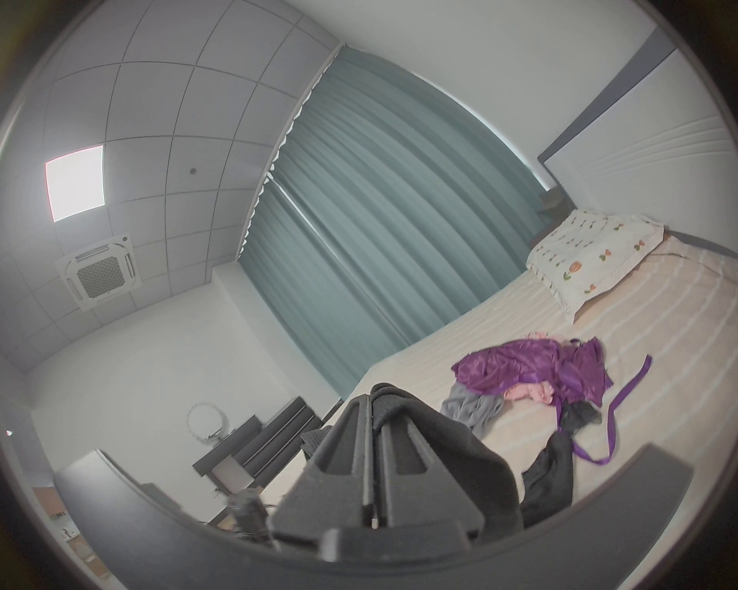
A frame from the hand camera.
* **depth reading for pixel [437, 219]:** 1.42 metres
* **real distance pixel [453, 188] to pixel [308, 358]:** 2.82 metres
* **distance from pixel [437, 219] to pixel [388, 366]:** 1.20 metres
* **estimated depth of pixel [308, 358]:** 2.88 metres
